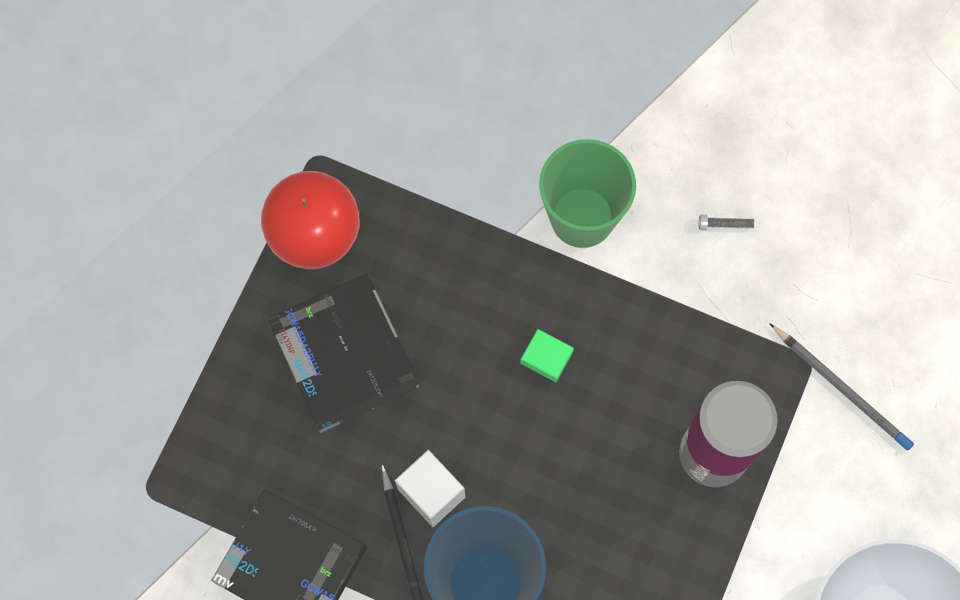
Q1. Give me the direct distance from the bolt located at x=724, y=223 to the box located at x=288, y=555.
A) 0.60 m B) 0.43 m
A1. B)

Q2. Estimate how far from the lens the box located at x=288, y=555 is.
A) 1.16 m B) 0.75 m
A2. A)

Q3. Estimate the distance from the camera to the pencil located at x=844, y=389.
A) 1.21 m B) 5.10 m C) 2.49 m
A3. A)

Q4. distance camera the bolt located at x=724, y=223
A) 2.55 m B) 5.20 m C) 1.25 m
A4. C)

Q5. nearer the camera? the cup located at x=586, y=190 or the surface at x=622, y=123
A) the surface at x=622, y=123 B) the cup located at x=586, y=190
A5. B)

